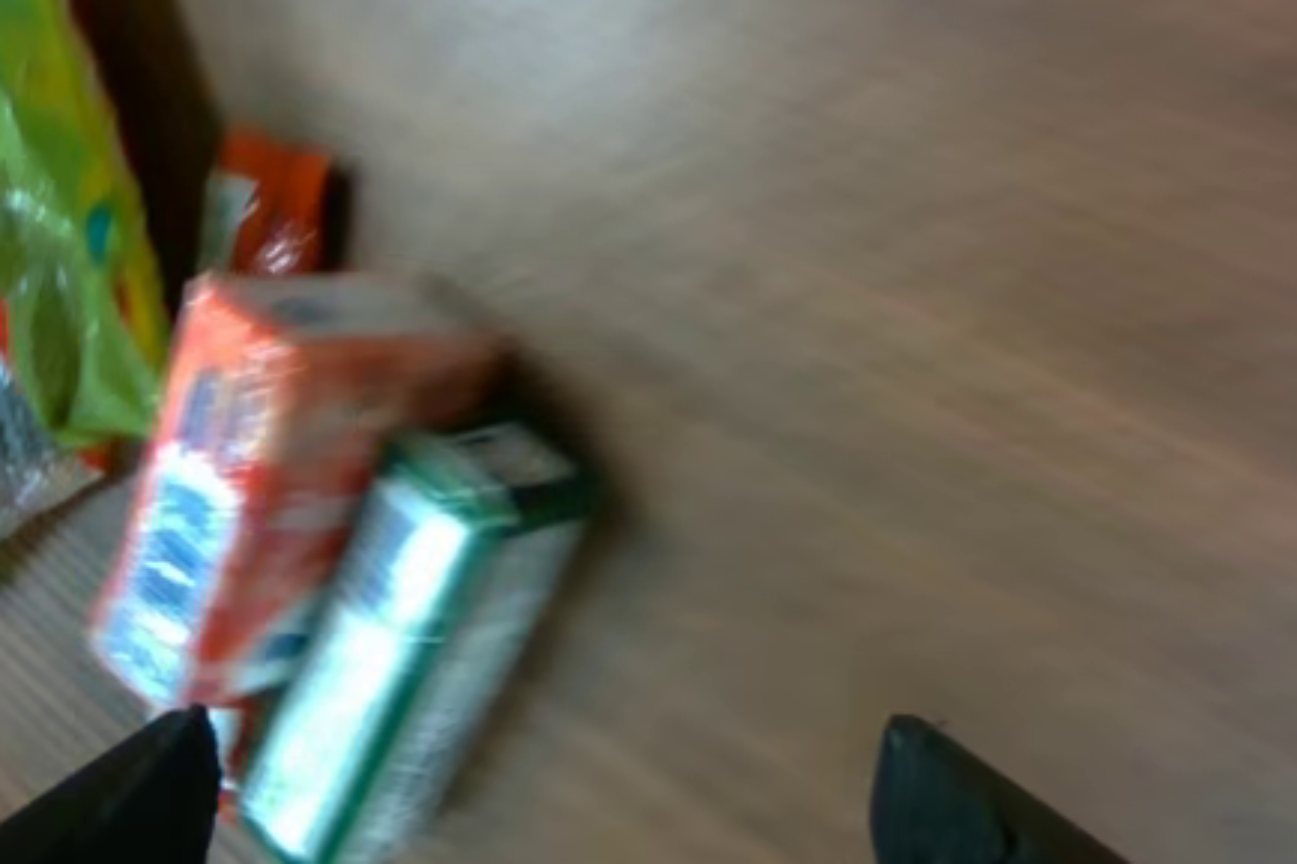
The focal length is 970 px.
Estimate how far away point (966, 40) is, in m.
0.13
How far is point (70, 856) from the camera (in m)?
0.07
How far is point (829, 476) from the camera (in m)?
0.15
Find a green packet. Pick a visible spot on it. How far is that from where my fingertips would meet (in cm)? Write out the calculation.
Where the fingertips would meet: at (541, 760), depth ≈ 9.5 cm
Green packet: at (476, 509), depth ≈ 14.9 cm
Forward = object depth − fingertip depth = 14.9 − 9.5 = 5.4 cm
Right of the fingertips ≈ -1.0 cm
Down from the fingertips ≈ -1.9 cm
Distance = √(forward² + right² + down²) = √(5.4² + (-1.0)² + (-1.9)²) = 5.8 cm
